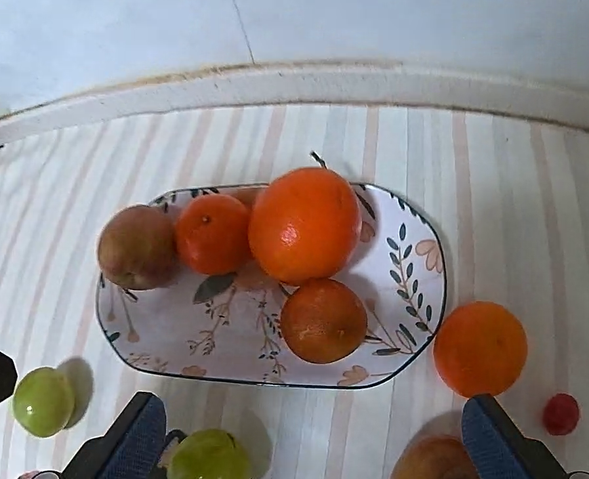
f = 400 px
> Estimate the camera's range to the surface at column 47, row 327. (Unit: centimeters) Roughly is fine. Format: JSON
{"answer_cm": 35}
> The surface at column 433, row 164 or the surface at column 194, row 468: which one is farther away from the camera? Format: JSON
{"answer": "surface at column 433, row 164"}
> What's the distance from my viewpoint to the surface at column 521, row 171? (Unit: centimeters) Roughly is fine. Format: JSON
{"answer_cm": 34}
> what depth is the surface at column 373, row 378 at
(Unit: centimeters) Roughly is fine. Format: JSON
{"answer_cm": 25}
